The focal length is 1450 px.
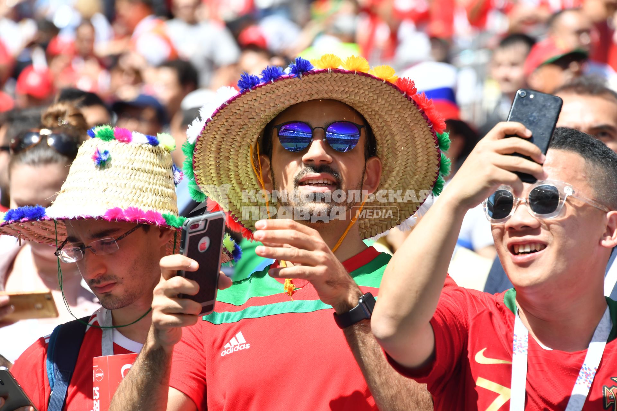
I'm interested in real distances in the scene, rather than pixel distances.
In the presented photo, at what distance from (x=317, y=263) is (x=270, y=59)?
38.1 feet

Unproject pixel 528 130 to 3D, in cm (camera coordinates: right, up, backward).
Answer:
(59, 20, -389)

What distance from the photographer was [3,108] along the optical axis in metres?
19.2

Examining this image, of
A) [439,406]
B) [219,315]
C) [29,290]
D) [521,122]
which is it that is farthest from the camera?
[29,290]

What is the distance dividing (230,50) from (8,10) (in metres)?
8.82

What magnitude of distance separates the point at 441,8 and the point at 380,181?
12.5 meters

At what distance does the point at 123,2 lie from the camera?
25547 millimetres

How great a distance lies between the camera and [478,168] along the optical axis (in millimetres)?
3838

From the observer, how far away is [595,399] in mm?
4504

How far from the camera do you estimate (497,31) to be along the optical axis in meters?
17.2

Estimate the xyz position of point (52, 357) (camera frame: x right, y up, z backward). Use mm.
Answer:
(-1093, -651, -6191)

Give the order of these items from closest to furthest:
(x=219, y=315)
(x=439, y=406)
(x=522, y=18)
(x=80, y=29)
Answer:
(x=439, y=406), (x=219, y=315), (x=522, y=18), (x=80, y=29)

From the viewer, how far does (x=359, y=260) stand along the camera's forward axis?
608cm

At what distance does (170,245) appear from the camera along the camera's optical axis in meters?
6.73

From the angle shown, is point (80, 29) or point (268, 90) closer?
point (268, 90)

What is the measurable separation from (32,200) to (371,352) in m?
3.67

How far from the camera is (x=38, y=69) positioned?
779 inches

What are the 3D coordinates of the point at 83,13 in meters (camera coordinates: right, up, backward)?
(-4.02, 3.43, -25.91)

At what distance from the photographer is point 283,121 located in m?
6.47

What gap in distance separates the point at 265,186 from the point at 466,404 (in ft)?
7.67

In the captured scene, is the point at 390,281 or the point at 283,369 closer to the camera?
the point at 390,281

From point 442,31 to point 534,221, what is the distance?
13.7m

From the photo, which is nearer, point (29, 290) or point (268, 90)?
point (268, 90)
